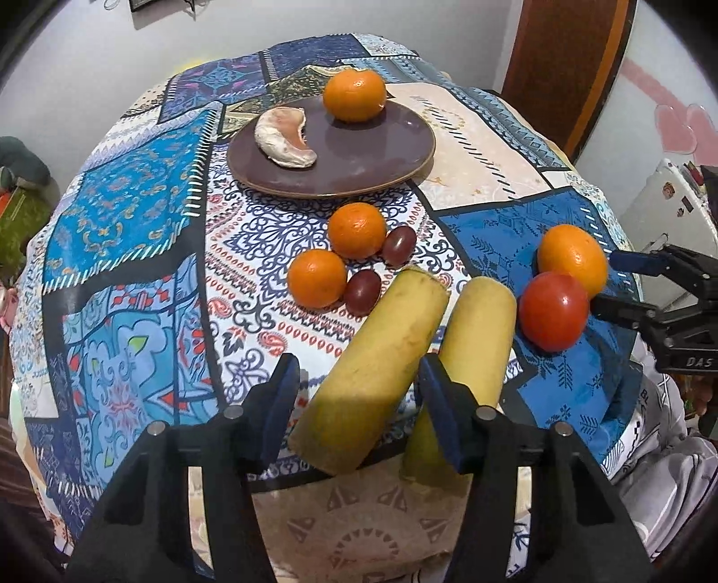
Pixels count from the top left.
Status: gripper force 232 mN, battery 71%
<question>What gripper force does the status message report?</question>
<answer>232 mN</answer>
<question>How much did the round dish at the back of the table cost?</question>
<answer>I can't tell what the dish cost from a photo.</answer>
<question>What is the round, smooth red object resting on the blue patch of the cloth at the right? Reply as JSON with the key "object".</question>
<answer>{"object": "tomato"}</answer>
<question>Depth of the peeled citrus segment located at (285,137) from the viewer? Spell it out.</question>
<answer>two hundred eleven millimetres</answer>
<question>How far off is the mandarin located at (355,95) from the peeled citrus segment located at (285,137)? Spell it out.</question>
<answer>eighty millimetres</answer>
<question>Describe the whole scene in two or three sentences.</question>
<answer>A table covered with a colourful patchwork-patterned cloth holds a dark plate with an orange fruit and a peeled citrus piece on it. In front are more orange fruits, two dark red grape-like fruits, two long yellowish pieces of produce and a red tomato. Black gripper jaws reach in from the bottom edge, and another black gripper is at the right.</answer>
